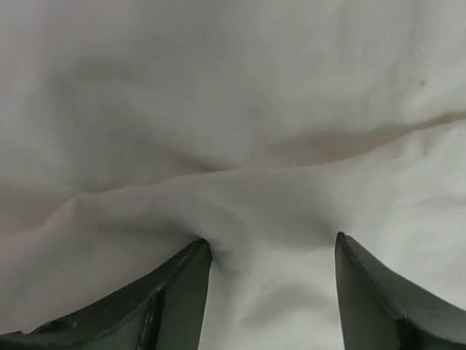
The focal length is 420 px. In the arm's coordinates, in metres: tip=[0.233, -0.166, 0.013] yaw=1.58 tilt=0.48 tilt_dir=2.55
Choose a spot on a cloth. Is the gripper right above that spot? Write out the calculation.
Cloth: at (138, 96)
Where the gripper would land: (264, 240)
Gap right in the picture ≈ -0.036 m
Gap up in the picture ≈ 0.056 m
Picture right, in the arm's axes = (cos(yaw), sin(yaw)) = (cos(1.58), sin(1.58)) = (-0.009, 1.000)
Picture up, in the arm's axes = (-sin(yaw), cos(yaw)) = (-1.000, -0.009)
Move = gap right × picture right + gap up × picture up = -0.036 × (-0.009, 1.000) + 0.056 × (-1.000, -0.009) = (-0.056, -0.037) m
Target = tip + move = (0.233, -0.166) + (-0.056, -0.037) = (0.177, -0.203) m
Distance to move = √((-0.056)² + (-0.037)²) = 0.067 m
Lined up (within 0.02 m)? 0.067 ≥ 0.02, so no
